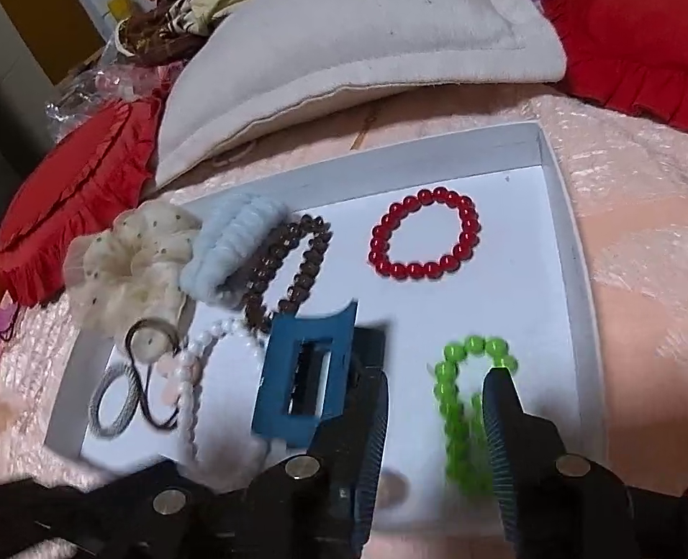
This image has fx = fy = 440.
- Estimate the camera's range to the cream scrunchie at (128, 263). [millimeters] Leave out the unit.
= 311
- Which one is less deep in the scene, the point at (142, 194) or the point at (179, 251)?
= point at (179, 251)
- How far away from the viewer does the pale blue scrunchie at (229, 240) sit? [millimeters] Leave out the unit.
= 267
- Estimate the distance from the camera to the white pillow at (365, 47). [millimeters] Leave out the unit.
= 290
- Depth estimate for the point at (535, 159), please. [millimeters] Leave out the unit.
= 240
- Distance of the point at (629, 476) from the lens? [millimeters] Leave out the unit.
= 130
- Tell which is farther away: the point at (658, 511) or the point at (435, 378).
= point at (435, 378)
- What depth does the camera see the point at (679, 536) at? [millimeters] Leave out the unit.
= 52
